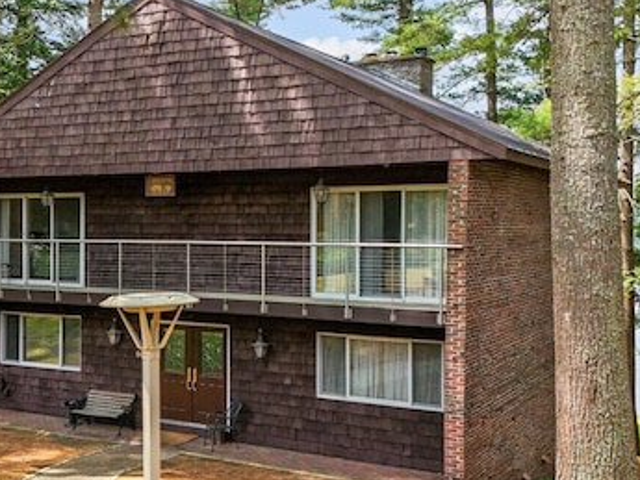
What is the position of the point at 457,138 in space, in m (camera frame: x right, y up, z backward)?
(1.78, 1.33, -10.36)

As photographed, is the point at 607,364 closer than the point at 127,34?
Yes

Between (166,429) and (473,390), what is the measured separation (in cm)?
561

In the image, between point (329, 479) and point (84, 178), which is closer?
point (329, 479)

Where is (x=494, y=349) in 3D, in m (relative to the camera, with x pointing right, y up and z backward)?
(2.52, -1.60, -11.54)

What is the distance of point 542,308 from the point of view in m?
13.7

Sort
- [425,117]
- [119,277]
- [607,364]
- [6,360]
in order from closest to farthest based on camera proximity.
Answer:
[607,364], [425,117], [119,277], [6,360]

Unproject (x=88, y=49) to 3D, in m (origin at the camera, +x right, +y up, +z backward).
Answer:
(-4.00, 3.29, -13.13)

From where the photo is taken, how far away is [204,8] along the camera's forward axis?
12299 mm

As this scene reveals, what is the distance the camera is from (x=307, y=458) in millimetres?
12064

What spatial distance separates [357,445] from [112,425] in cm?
453

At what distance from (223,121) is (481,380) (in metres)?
5.45

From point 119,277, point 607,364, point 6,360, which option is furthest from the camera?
point 6,360

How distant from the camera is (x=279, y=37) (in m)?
12.7

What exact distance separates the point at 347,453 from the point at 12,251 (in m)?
7.72

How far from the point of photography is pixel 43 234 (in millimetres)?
14723

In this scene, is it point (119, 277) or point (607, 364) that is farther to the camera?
point (119, 277)

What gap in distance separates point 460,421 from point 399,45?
13330 millimetres

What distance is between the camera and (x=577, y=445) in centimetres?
750

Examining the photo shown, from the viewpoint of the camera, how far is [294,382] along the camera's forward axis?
41.1 ft

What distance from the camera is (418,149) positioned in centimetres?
1061

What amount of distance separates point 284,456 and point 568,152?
683cm

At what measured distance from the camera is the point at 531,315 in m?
13.1
